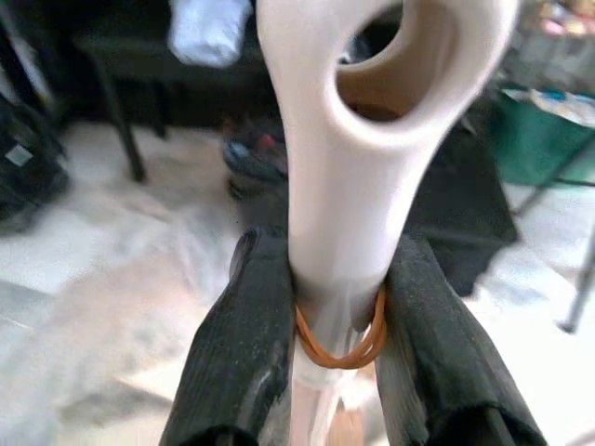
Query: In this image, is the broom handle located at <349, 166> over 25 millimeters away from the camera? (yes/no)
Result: Yes.
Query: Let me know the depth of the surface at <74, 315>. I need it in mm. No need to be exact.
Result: 870 millimeters.
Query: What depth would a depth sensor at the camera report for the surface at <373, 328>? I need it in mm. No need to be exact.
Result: 71 millimeters.
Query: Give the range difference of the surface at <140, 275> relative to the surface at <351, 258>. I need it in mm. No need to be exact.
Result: 881 millimeters.
